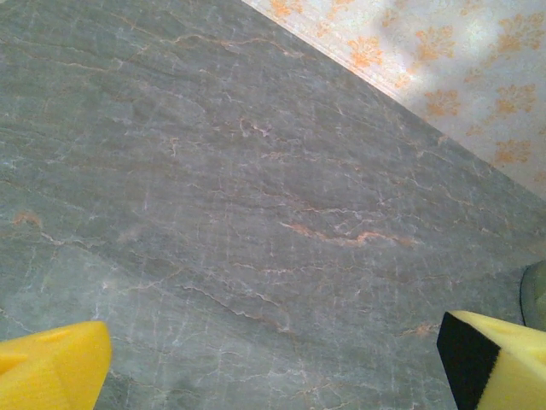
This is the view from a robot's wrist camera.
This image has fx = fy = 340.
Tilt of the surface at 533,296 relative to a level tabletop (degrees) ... 84
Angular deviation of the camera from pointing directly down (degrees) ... 36
